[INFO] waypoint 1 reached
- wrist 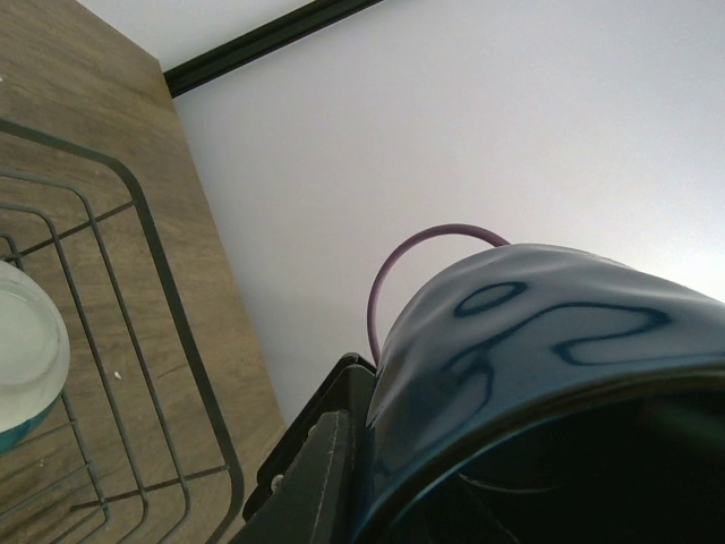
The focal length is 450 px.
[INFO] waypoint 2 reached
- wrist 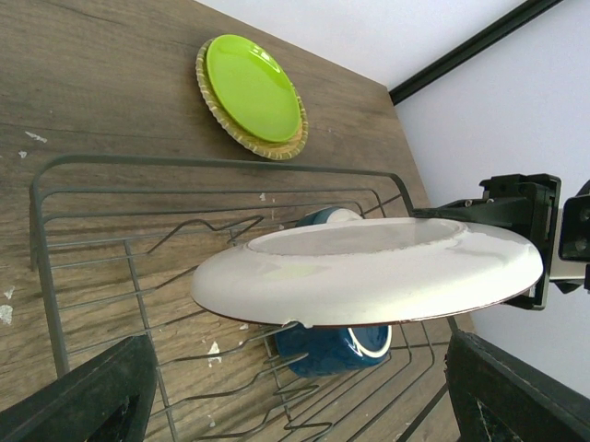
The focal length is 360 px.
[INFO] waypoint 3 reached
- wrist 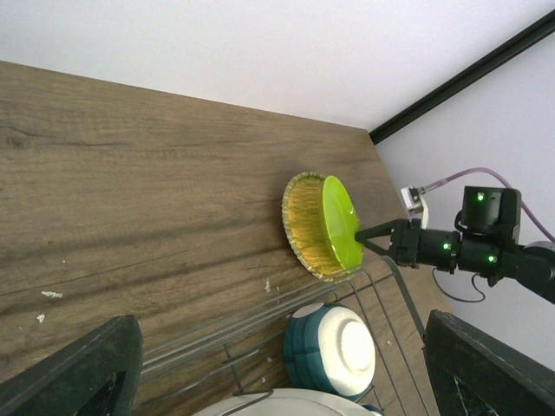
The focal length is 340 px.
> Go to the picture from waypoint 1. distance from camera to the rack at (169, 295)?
30.9 cm
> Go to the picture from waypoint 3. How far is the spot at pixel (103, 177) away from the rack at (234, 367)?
23.9 cm
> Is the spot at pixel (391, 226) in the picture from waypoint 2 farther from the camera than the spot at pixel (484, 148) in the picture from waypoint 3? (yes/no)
No
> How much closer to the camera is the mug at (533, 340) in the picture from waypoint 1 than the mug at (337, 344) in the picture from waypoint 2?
24.9 cm
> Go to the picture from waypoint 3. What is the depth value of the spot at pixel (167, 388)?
30.5 cm
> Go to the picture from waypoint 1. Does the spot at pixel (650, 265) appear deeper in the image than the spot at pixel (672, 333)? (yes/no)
Yes
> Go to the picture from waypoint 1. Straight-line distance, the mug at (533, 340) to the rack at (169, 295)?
29.0 cm
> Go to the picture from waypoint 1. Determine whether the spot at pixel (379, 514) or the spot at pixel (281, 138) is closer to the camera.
The spot at pixel (379, 514)
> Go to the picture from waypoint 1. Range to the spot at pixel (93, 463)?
32.7 cm
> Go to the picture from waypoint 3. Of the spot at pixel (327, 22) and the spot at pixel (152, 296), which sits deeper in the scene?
The spot at pixel (327, 22)
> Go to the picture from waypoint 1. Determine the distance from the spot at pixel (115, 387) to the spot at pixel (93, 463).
6.5 cm
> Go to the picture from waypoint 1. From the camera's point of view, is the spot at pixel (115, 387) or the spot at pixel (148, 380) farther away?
The spot at pixel (115, 387)
